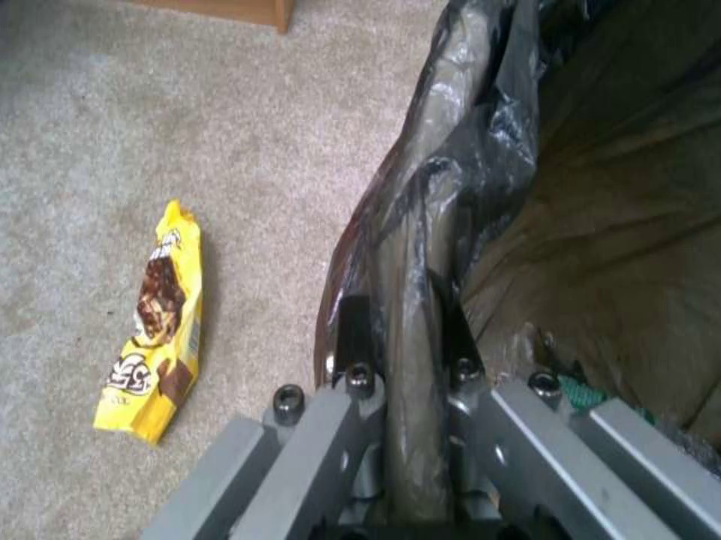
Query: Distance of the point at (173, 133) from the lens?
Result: 48.3 cm
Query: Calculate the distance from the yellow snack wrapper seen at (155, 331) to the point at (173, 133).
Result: 25.1 cm
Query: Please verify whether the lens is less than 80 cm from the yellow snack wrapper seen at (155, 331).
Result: Yes
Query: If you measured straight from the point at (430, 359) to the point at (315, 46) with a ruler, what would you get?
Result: 57.1 cm
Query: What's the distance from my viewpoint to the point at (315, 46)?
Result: 58.3 cm
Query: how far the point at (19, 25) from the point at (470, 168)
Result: 72.1 cm
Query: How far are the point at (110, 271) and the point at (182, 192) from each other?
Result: 10.4 cm
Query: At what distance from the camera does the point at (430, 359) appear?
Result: 10.0 cm
